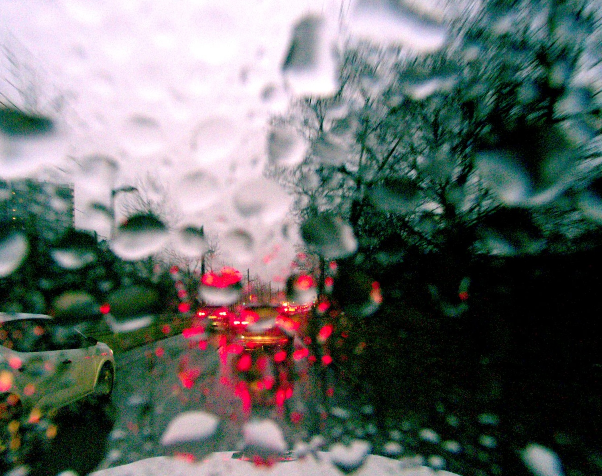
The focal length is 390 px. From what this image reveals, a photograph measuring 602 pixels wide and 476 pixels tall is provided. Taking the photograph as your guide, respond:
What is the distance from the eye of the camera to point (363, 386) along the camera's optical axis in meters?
6.66

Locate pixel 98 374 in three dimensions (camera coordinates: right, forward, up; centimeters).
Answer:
(-292, 511, -192)

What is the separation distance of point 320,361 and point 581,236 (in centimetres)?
635

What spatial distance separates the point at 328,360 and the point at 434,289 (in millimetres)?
5639

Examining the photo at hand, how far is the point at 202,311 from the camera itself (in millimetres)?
21940

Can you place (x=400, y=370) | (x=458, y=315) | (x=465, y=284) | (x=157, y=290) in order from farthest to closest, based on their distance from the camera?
(x=157, y=290)
(x=465, y=284)
(x=458, y=315)
(x=400, y=370)

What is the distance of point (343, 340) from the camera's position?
1310 cm

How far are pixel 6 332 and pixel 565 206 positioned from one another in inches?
406

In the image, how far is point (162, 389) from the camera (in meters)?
6.50

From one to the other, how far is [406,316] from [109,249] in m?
34.8

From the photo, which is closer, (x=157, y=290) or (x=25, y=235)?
(x=25, y=235)

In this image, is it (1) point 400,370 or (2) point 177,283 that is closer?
(1) point 400,370

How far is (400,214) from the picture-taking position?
22016mm

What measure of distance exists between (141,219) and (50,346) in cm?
1515

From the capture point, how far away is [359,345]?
1117 cm

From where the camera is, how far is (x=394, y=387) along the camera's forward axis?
239 inches

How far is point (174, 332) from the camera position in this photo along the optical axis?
19.7 meters

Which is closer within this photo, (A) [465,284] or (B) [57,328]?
(B) [57,328]

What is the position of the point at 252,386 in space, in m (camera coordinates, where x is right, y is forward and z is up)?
(-1.28, 9.79, -3.84)

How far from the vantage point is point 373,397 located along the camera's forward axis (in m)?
5.90

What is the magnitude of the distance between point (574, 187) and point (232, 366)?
8578mm

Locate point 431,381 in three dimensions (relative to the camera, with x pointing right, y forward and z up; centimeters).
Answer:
(198, 593, -217)

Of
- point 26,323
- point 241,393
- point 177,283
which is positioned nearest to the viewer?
point 26,323
